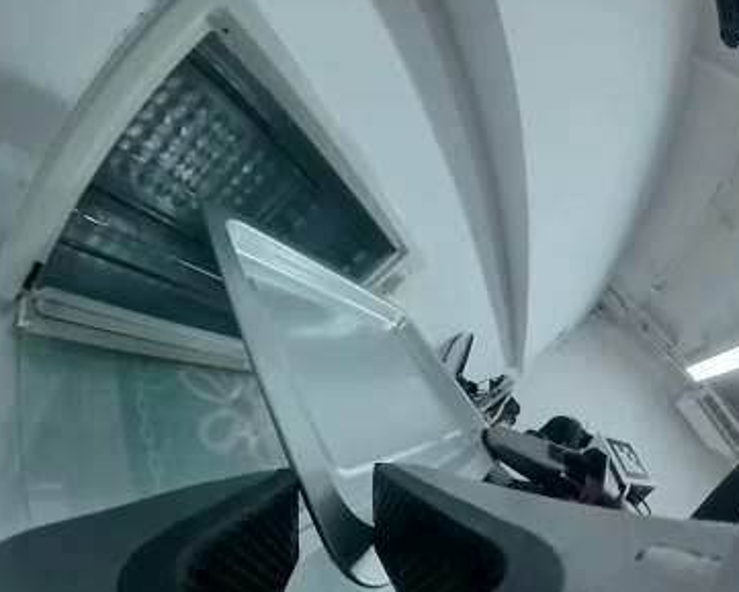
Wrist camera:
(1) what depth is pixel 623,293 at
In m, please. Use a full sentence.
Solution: The camera sees pixel 623,293 at a depth of 3.339m.
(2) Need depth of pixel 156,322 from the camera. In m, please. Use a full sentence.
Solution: The distance from the camera to pixel 156,322 is 0.246m.
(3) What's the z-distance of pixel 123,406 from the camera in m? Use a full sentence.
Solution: Measured from the camera, pixel 123,406 is 0.192m away.
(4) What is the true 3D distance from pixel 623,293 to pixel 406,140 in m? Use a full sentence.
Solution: The Euclidean distance from pixel 623,293 to pixel 406,140 measures 4.015m.
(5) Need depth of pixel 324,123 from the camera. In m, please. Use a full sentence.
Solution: The range from the camera to pixel 324,123 is 0.203m.
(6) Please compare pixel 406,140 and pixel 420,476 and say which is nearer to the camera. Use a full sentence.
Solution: When pixel 406,140 and pixel 420,476 are compared by distance to the camera, the closer is pixel 420,476.
